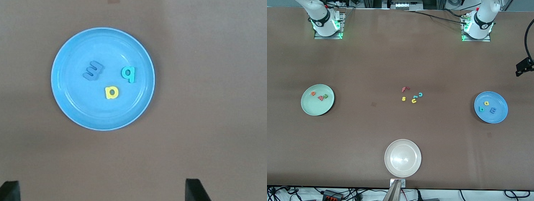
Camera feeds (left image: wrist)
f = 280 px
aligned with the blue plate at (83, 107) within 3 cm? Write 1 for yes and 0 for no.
0

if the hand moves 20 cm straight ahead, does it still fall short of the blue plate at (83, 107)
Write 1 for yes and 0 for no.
1

